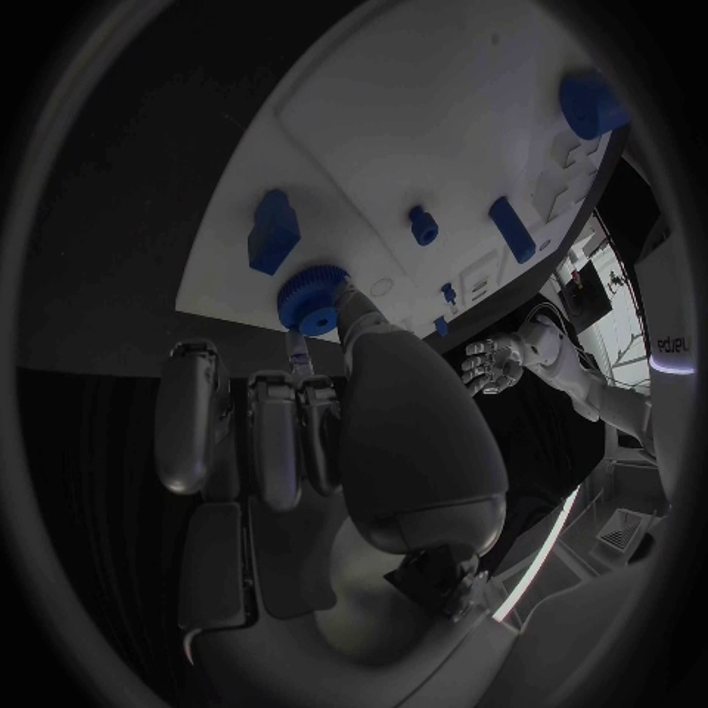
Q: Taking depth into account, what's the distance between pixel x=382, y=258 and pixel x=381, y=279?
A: 24 mm
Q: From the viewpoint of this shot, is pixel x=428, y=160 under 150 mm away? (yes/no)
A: Yes
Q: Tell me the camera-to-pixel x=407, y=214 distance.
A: 93 mm
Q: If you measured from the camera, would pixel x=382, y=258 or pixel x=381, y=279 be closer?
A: Pixel x=382, y=258
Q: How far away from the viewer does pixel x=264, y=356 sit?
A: 210 mm
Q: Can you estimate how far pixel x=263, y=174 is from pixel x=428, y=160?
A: 71 mm
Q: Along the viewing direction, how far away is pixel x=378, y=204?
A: 83 mm
